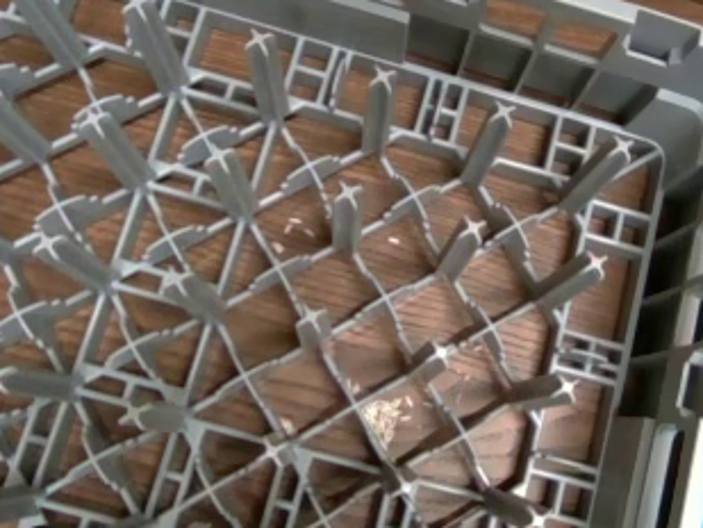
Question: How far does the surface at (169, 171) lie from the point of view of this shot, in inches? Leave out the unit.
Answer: 15

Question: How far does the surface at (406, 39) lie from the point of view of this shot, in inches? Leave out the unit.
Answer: 15

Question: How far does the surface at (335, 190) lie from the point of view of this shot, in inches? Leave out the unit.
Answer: 15

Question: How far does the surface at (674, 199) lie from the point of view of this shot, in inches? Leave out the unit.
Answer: 15

